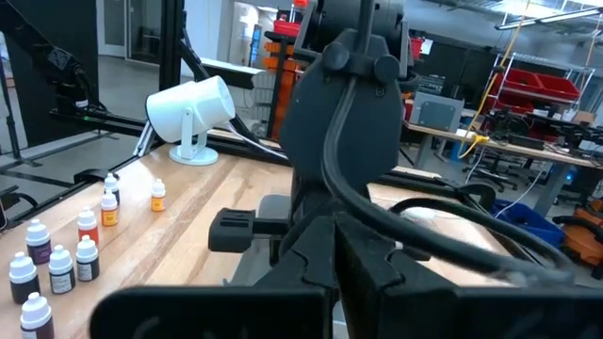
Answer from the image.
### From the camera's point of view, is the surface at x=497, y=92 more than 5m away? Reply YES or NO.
NO.

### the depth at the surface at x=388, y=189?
That's 0.71m.

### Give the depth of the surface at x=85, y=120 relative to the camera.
About 0.73m.

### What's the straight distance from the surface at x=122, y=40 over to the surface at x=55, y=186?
I get 3.28m.

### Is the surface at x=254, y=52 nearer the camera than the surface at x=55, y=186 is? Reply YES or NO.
NO.

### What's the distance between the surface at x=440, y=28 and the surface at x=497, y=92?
About 1.25m.

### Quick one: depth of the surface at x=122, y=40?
Maybe 4.32m.

